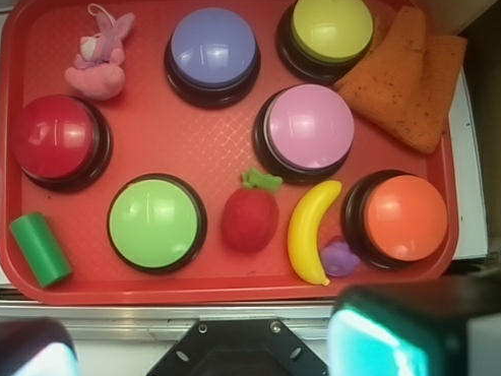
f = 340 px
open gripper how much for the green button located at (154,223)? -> 8.2 cm
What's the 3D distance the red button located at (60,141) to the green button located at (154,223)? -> 10.5 cm
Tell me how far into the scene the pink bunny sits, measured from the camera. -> 28.6 cm
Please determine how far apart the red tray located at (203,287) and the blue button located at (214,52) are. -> 19.9 cm
